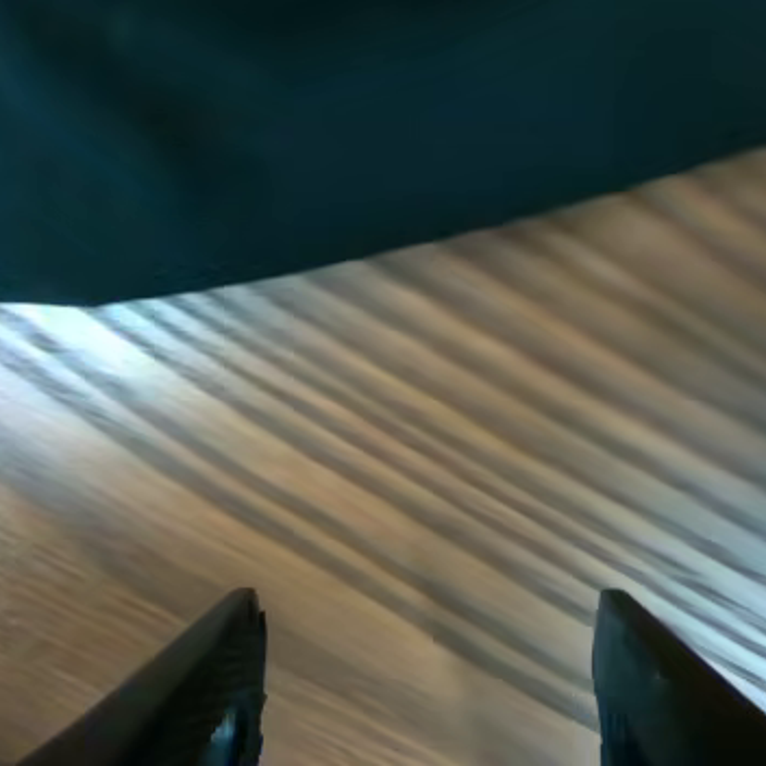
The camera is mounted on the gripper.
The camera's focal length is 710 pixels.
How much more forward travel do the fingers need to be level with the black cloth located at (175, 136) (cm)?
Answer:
About 5.0 cm along the axis.
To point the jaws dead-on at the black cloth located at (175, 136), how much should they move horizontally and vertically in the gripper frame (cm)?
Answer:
It's 4.2 cm to the left and 5.7 cm up in the gripper's frame.
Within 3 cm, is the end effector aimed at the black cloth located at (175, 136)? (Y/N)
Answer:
N
